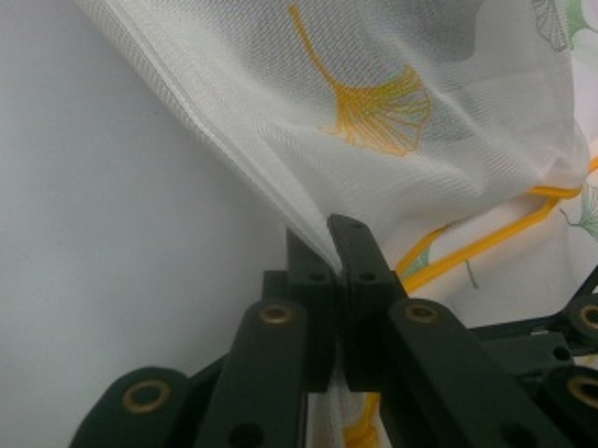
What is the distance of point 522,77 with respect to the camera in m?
0.190

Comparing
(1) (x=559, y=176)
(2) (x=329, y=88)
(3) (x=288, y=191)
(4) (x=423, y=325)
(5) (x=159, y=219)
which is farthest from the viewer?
(1) (x=559, y=176)

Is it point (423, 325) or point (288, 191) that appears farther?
point (288, 191)

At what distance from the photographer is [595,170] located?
10.07 inches

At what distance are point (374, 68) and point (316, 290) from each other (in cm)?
12.0

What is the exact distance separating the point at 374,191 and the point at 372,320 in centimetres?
7.7

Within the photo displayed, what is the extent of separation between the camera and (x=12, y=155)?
11.8 centimetres

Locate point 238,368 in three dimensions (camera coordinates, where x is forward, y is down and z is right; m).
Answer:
(0.059, 0.021, -0.009)

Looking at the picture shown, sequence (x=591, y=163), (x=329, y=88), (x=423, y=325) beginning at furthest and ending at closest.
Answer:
1. (x=591, y=163)
2. (x=329, y=88)
3. (x=423, y=325)

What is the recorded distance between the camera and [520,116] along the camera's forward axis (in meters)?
0.189

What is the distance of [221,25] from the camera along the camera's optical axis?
139 mm

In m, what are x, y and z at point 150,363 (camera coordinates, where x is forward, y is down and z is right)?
(0.126, 0.044, -0.047)

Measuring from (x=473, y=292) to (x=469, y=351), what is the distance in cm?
13.9

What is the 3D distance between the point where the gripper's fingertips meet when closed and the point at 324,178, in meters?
0.032

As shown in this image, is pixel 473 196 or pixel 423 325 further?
pixel 473 196

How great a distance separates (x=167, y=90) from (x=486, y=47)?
0.515 feet

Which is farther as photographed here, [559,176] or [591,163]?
[591,163]

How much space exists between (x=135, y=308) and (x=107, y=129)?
60 millimetres

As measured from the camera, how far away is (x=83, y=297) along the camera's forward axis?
0.395 ft

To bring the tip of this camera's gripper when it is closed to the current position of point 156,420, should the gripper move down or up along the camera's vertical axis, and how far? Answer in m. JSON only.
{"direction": "down", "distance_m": 0.019}

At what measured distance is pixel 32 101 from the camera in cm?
12.3

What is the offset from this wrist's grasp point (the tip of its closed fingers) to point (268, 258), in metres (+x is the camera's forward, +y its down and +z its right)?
(0.036, 0.005, -0.017)

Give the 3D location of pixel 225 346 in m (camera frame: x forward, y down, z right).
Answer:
(0.137, 0.042, -0.025)

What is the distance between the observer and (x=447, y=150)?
0.175 metres

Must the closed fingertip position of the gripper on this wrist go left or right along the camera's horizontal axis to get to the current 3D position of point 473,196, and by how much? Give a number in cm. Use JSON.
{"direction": "right", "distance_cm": 6.9}

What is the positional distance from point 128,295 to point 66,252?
23 mm

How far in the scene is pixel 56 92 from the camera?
0.127 meters
